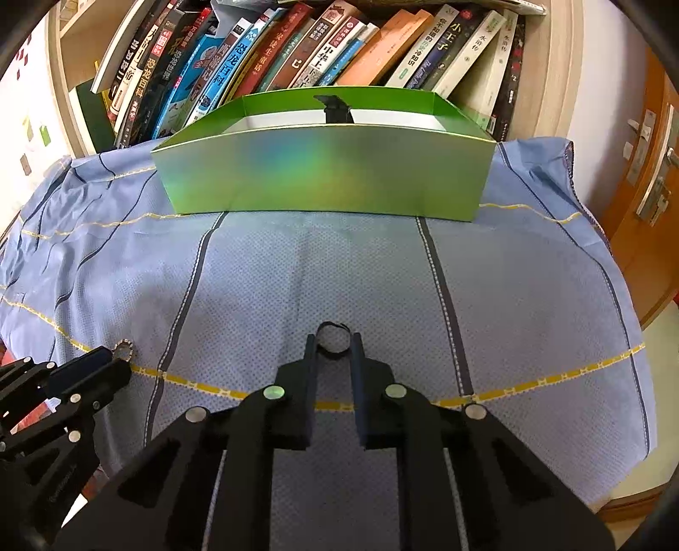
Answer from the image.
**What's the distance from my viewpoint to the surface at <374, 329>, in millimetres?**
137 mm from the camera.

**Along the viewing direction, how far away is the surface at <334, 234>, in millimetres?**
Maybe 187 mm.

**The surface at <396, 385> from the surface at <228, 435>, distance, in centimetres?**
They're about 5.7 cm apart.

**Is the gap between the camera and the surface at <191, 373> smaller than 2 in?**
no

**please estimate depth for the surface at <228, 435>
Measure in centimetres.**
About 6.3 cm.

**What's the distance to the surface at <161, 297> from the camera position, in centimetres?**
It's about 15.7 cm away.

